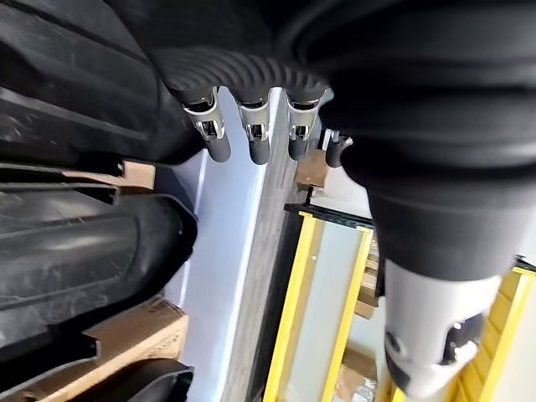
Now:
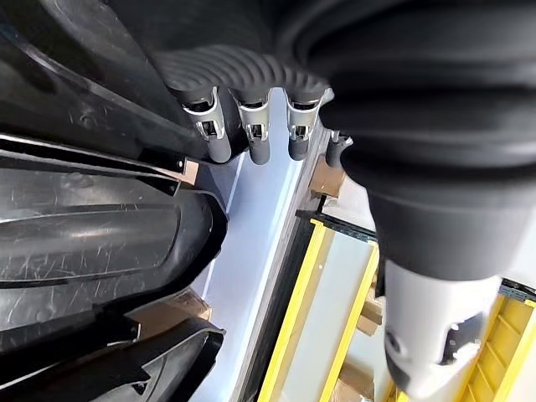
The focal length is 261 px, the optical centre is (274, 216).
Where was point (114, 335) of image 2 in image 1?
[74, 357]
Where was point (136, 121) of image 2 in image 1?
[68, 128]
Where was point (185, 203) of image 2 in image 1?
[143, 209]
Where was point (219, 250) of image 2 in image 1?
[190, 252]
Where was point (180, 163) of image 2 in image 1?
[121, 168]
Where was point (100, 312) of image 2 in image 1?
[57, 333]
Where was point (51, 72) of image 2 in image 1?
out of view
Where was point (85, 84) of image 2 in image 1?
[1, 94]
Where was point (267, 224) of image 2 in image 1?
[238, 221]
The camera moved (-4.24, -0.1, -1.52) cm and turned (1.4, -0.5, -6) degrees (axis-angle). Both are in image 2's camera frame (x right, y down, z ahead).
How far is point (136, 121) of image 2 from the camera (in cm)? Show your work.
In image 1: (68, 128)
Lens distortion: small
Corrected for the turn = (68, 128) rotated by (-1.4, 0.5, 6) degrees = (83, 115)
Disparity in x = 83 − 136 = -53 px
Pixels from centre = 83 − 274 = -191 px
Depth = (focal length × move right − pixels from centre × move ahead) / disparity = (261 × (-4.24) − (-191) × (-1.52)) / (-53) = (-1106.64 − 290.32) / (-53) = -1396.96 / (-53) = 26.4 cm
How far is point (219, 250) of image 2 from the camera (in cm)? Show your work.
In image 1: (190, 252)
Lens distortion: small
Corrected for the turn = (190, 252) rotated by (-1.4, 0.5, 6) degrees = (189, 250)
Disparity in x = 189 − 219 = -30 px
Pixels from centre = 189 − 274 = -85 px
Depth = (focal length × move right − pixels from centre × move ahead) / disparity = (261 × (-4.24) − (-85) × (-1.52)) / (-30) = (-1106.64 − 129.2) / (-30) = -1235.84 / (-30) = 41.2 cm
